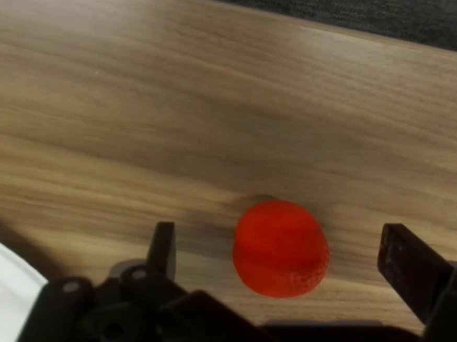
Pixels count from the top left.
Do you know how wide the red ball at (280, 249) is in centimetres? Close to 4.2 cm.
